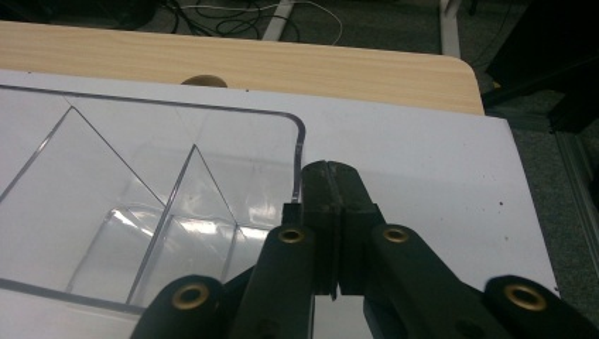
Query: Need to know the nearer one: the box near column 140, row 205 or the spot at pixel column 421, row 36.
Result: box near column 140, row 205
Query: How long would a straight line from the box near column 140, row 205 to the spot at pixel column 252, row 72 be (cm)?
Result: 16.5
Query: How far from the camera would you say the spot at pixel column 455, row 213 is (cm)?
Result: 18.6
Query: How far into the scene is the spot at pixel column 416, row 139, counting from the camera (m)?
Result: 0.217
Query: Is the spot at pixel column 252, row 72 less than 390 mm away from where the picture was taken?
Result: Yep.
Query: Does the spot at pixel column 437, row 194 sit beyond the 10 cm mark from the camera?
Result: Yep.
